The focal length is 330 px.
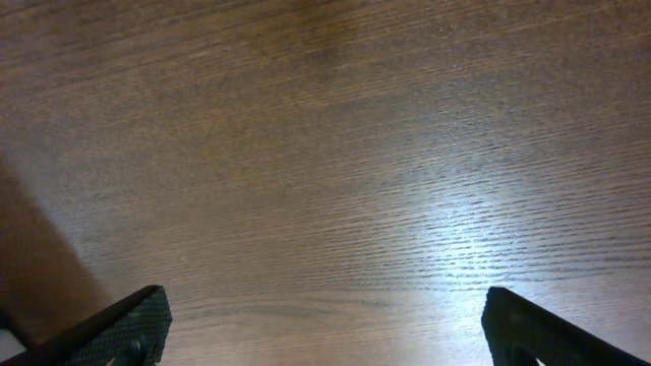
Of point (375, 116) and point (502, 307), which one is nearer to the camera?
point (502, 307)

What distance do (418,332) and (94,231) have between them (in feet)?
0.695

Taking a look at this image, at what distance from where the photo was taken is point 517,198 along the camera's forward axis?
0.172 metres

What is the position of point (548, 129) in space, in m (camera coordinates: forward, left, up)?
(0.155, -0.107, 0.025)

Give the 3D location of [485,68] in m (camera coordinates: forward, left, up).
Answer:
(0.144, -0.071, 0.050)

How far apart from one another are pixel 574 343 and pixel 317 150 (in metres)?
0.122

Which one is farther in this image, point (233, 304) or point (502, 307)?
point (233, 304)

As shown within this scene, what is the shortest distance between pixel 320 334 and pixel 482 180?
14.5cm

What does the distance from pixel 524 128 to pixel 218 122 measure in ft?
0.478

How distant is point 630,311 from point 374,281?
0.533 feet

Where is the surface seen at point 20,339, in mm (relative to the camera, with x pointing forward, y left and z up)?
(234, 215, -112)

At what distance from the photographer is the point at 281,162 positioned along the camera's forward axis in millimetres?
167

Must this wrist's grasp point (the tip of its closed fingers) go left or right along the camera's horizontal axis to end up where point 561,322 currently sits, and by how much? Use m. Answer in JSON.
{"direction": "right", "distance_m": 0.051}

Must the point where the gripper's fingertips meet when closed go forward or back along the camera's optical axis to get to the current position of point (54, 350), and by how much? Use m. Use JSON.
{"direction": "back", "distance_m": 0.036}

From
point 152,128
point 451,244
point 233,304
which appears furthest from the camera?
point 233,304

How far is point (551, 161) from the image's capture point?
0.532 feet

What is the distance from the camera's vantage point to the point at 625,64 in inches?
5.55

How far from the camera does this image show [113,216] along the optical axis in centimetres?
18.5

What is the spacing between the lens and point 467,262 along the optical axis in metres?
0.192

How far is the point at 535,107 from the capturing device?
0.150m

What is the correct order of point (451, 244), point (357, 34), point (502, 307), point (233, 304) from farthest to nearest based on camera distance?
point (233, 304), point (451, 244), point (357, 34), point (502, 307)

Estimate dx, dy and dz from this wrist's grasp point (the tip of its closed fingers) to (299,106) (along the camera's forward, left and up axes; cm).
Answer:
(5.9, 1.0, 7.0)

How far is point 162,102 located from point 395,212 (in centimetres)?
12.9

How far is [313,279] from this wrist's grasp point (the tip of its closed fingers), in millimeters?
109

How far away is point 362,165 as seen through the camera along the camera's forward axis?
6.55 inches

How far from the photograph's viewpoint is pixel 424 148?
161 millimetres
